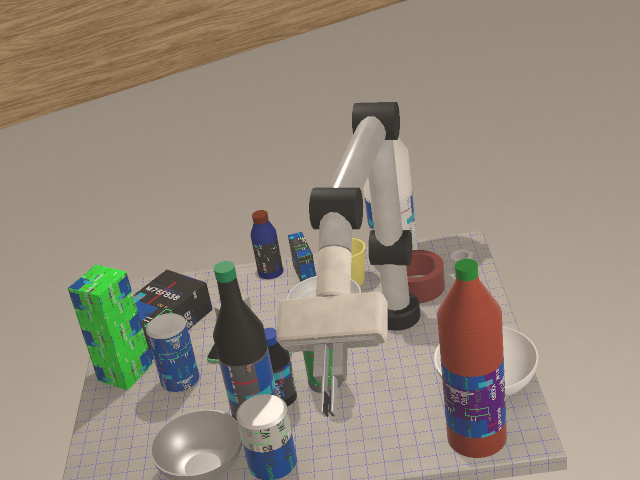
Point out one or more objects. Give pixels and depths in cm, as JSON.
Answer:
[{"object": "can", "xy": [173, 352], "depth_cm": 160.0}, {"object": "bowl", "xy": [197, 445], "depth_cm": 152.4}]

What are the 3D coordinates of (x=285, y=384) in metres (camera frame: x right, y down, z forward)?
(-0.055, 0.229, 1.563)

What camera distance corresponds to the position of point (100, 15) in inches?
190.23

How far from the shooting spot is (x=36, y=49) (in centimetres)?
475.6

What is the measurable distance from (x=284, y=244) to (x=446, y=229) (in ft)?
1.937

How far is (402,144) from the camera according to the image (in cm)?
175.3

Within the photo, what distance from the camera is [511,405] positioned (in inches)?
59.84

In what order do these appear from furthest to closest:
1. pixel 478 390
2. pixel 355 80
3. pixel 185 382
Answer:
pixel 355 80
pixel 185 382
pixel 478 390

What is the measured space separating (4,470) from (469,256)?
5.384ft

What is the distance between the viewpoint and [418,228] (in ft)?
11.766

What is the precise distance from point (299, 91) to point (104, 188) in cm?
111.5

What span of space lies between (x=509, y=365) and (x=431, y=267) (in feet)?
0.956

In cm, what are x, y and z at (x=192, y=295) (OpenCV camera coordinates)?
(-23.0, 10.0, 177.9)

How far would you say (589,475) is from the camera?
2.505 metres

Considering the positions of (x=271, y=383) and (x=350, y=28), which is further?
(x=350, y=28)

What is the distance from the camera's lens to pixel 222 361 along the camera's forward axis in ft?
4.787

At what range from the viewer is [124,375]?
1.656 metres

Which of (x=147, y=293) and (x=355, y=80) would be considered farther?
(x=355, y=80)
